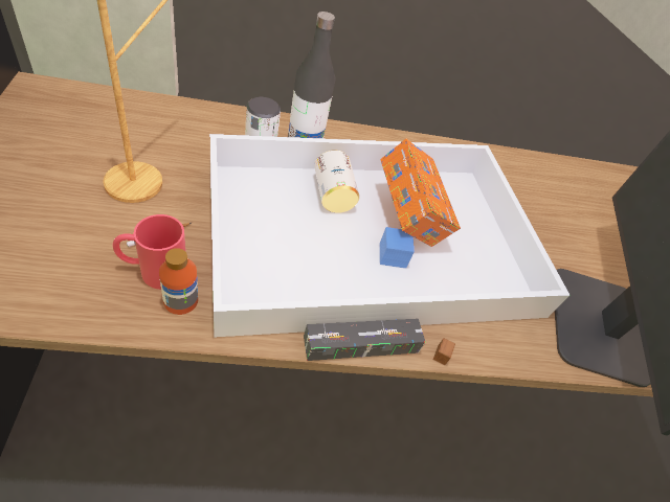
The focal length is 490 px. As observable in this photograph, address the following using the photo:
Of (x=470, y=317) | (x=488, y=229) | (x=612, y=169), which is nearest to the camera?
(x=470, y=317)

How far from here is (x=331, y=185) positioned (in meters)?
0.921

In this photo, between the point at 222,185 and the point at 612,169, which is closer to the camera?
the point at 222,185

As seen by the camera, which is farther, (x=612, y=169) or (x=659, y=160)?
(x=612, y=169)

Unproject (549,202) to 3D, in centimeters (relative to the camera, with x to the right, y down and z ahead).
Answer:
(49.2, -11.2, 112.3)

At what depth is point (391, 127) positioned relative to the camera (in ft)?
7.707

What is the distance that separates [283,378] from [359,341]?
754 mm

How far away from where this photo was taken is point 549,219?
108.5cm

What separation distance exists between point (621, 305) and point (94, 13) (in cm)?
203.5

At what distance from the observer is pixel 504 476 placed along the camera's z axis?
4.532ft

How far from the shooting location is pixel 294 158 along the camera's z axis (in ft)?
3.313

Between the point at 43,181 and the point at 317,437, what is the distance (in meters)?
0.930

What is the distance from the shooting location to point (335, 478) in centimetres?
129.5

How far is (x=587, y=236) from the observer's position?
3.513ft

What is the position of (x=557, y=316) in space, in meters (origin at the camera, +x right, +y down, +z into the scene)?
(0.409, 0.120, 0.899)

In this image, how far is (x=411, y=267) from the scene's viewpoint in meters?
0.918

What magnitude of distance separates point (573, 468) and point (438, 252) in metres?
0.939
